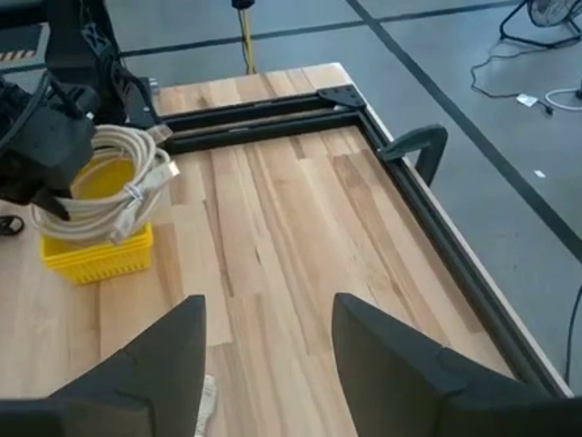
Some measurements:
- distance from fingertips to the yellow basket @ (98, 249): 35.8 centimetres
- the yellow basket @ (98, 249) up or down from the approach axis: down
